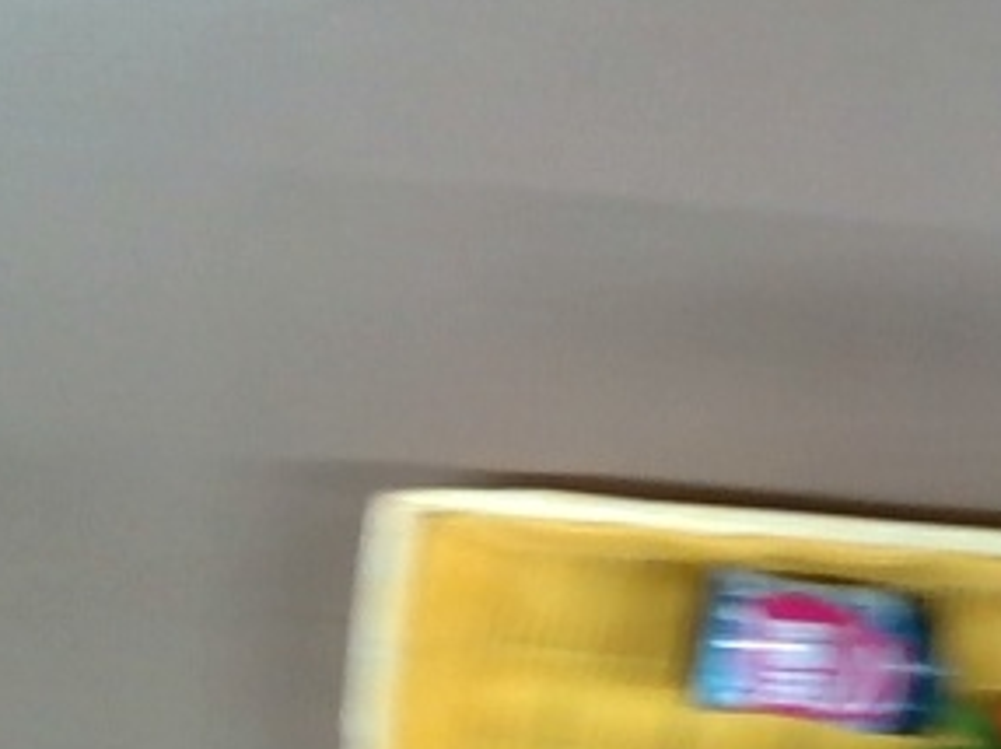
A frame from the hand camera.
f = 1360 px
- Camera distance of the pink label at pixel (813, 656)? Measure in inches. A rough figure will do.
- approximately 17 in
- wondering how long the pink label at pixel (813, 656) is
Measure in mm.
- approximately 81 mm
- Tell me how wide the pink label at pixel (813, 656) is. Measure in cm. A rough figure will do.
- approximately 4 cm
